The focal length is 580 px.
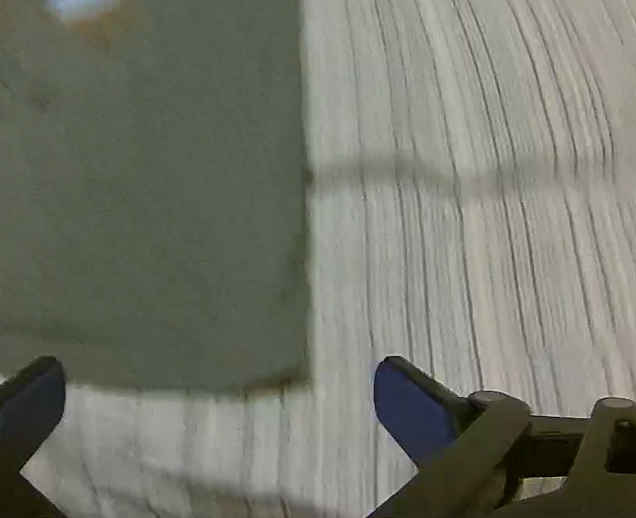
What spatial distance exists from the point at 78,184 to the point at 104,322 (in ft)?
0.291

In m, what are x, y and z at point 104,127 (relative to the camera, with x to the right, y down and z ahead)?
(-0.128, -0.080, 0.335)

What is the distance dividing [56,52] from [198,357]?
0.799 feet

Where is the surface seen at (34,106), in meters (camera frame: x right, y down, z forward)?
(-0.183, -0.101, 0.346)

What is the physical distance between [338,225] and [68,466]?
18.5cm

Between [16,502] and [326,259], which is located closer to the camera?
[16,502]

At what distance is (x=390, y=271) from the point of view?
29.8 centimetres

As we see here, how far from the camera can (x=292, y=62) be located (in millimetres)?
338

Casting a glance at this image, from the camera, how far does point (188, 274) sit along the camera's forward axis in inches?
11.63

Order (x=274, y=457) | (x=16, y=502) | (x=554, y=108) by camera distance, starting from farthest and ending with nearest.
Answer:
(x=554, y=108), (x=274, y=457), (x=16, y=502)

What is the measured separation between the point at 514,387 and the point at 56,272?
247 mm

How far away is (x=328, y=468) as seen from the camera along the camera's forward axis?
260 mm

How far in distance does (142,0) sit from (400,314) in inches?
10.84

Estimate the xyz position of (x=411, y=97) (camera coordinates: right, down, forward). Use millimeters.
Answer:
(56, -92, 333)

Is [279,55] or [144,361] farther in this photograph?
[279,55]

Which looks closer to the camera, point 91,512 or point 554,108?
point 91,512

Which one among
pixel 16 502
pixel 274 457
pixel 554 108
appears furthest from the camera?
pixel 554 108

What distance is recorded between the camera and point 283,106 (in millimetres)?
327

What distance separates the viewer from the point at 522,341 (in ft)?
0.922

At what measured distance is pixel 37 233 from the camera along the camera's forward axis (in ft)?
1.021

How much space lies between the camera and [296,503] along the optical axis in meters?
0.254

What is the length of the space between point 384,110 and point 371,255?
0.087m

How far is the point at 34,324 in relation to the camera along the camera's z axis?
28.9cm
